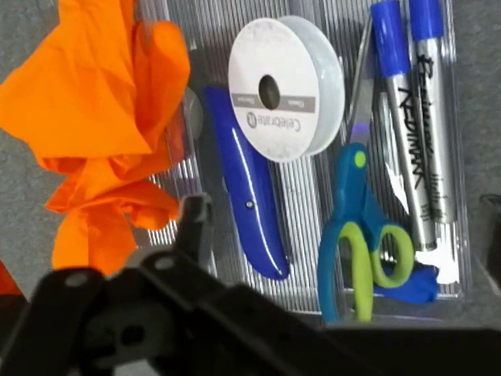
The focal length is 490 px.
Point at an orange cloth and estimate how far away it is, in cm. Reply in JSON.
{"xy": [86, 102], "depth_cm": 25.2}
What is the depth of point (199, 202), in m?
0.15
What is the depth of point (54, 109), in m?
0.26
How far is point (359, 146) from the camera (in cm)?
30.6
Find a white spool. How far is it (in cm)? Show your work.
Location: (284, 60)
Endpoints: (272, 19), (302, 156)
Apparent span = sqrt((302 - 272)^2 + (156 - 19)^2) = 140 px
Actual span: about 7.5 cm
Distance from the camera = focal length * actual span / apparent span = 490 * 7.5 / 140 = 26.2 cm
